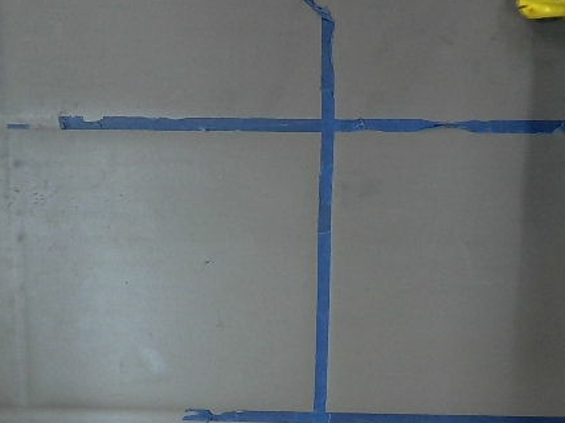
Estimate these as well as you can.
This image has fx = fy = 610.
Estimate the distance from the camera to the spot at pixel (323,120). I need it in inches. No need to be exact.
19
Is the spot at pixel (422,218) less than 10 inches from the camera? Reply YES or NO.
NO.
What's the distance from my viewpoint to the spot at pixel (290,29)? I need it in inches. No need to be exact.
18
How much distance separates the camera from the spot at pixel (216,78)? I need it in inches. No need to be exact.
19
